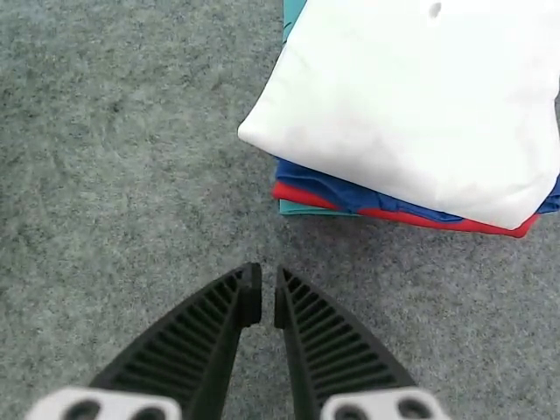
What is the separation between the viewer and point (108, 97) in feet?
0.850

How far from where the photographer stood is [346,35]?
0.683 feet

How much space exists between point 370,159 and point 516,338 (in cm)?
13.8

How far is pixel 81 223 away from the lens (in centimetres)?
22.8

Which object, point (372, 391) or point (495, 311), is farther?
point (495, 311)

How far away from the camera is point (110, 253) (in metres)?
0.223

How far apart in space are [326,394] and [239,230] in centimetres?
16.0

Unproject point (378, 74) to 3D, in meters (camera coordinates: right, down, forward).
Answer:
(0.044, -0.067, 0.195)

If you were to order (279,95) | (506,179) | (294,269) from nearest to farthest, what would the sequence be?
(506,179) → (279,95) → (294,269)

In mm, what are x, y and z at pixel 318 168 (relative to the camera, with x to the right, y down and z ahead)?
(15, -20, 192)

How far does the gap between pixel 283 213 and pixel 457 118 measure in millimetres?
106

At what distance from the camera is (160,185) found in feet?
0.787

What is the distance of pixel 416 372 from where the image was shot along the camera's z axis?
21.3 cm

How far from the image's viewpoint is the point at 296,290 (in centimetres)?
11.6

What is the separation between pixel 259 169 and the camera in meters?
0.249

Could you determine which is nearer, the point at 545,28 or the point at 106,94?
the point at 545,28

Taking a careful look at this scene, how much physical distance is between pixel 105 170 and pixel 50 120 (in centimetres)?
5.2
